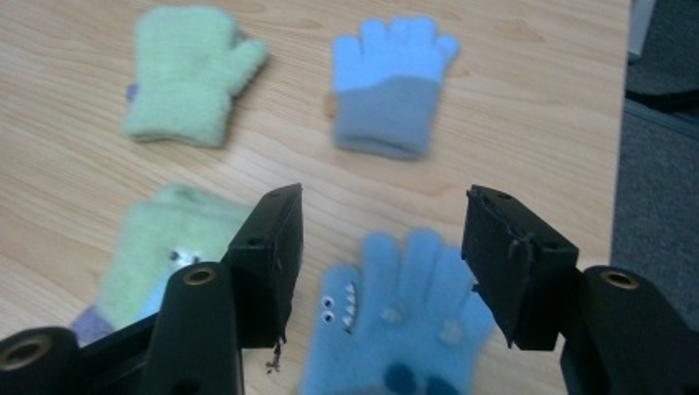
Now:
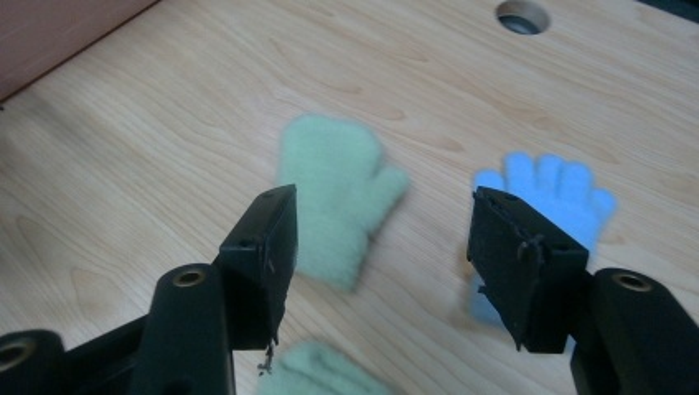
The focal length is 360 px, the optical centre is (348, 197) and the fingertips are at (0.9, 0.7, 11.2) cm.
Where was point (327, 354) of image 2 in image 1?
[195, 192]
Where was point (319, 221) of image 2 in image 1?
[178, 87]
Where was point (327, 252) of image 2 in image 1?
[188, 110]
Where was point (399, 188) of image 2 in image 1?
[259, 55]
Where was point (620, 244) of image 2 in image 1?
[466, 76]
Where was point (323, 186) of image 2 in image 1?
[181, 59]
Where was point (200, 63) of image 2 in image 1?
out of view
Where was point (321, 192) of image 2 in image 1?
[178, 64]
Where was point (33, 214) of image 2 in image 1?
out of view
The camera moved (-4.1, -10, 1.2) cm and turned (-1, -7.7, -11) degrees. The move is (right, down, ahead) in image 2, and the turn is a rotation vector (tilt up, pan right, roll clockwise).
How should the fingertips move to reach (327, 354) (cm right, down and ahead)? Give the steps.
In image 1: (195, 192)
Lens distortion: small
With the camera's turn undone = (195, 192) rotated by (1, 7.7, 11) degrees = (253, 163)
Shift in y = 163 - 354 = -191 px
Pixels from centre = 163 - 197 = -34 px
Depth = (focal length · move down - pixels from centre · move ahead) / shift = (360 · (-10) - (-34) · 1.2) / (-191) = (-3600 - (-40.8)) / (-191) = -3559.2 / (-191) = 18.6 cm
Right of the camera = (x - centre x) · depth / focal length = (327 - 348) · 18.6 / 360 = -1.1 cm
Down from the camera = (y - centre y) · depth / focal length = (354 - 197) · 18.6 / 360 = 8.1 cm
Offset = (right, down, depth) - fingertips = (-1.1, 8.1, 18.6) - (0.9, 0.7, 11.2) = (-2.0, 7.4, 7.4) cm
Between the fingers? no
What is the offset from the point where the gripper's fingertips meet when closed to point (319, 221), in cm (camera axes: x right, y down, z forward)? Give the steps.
In image 1: (178, 87)
Lens distortion: small
With the camera's turn undone = (178, 87) rotated by (1, 7.7, 11) degrees = (256, 61)
Shift in y = 61 - 221 = -160 px
Pixels from centre = 61 - 197 = -136 px
Depth = (focal length · move down - pixels from centre · move ahead) / shift = (360 · (-10) - (-136) · 1.2) / (-160) = (-3600 - (-163.2)) / (-160) = -3436.8 / (-160) = 21.5 cm
Right of the camera = (x - centre x) · depth / focal length = (319 - 348) · 21.5 / 360 = -1.7 cm
Down from the camera = (y - centre y) · depth / focal length = (221 - 197) · 21.5 / 360 = 1.4 cm
Offset = (right, down, depth) - fingertips = (-1.7, 1.4, 21.5) - (0.9, 0.7, 11.2) = (-2.6, 0.7, 10.3) cm
Between the fingers? no
